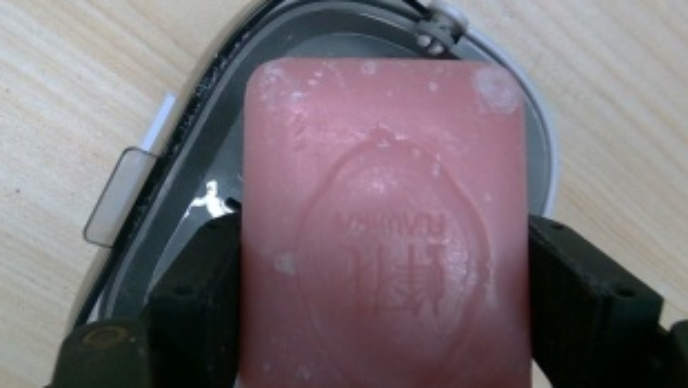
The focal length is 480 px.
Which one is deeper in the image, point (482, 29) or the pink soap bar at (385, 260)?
Point (482, 29)
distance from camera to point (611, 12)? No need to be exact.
Around 6 inches
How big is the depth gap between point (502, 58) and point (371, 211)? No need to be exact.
Around 3 inches
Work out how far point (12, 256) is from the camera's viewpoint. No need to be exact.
Around 6 inches
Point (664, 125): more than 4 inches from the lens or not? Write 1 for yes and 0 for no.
1
